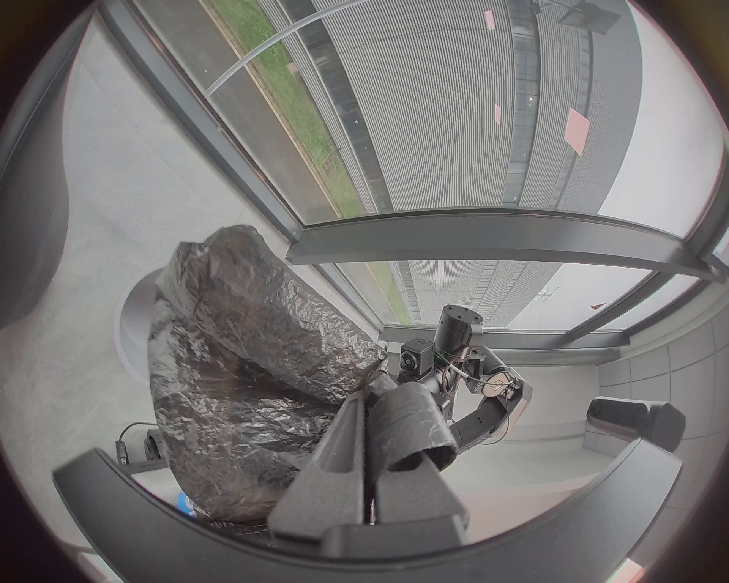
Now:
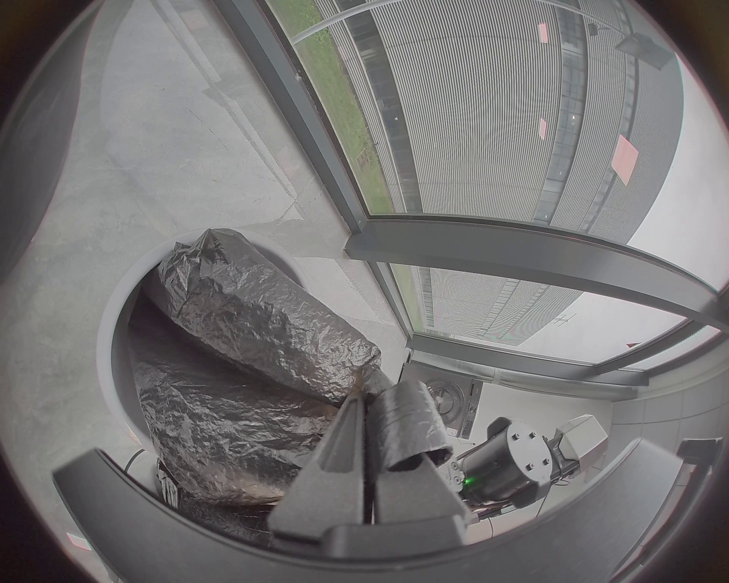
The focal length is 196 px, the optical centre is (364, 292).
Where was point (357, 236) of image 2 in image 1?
[295, 245]
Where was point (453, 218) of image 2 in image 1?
[370, 216]
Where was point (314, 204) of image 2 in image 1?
[250, 225]
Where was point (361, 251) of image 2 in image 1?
[298, 257]
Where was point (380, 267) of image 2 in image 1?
[325, 268]
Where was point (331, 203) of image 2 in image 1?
[267, 221]
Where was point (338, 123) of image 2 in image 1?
[259, 157]
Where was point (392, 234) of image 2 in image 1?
[322, 239]
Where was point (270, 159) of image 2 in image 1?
[208, 199]
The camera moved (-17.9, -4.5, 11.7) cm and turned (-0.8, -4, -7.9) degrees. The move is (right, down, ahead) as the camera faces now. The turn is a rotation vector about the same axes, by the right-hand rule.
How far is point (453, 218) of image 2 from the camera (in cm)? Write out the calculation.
In image 1: (370, 216)
Lens distortion: too large to triangulate
Depth by eye: about 57.9 cm
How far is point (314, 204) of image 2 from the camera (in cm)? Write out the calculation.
In image 1: (250, 225)
Lens distortion: too large to triangulate
Depth by eye: about 52.2 cm
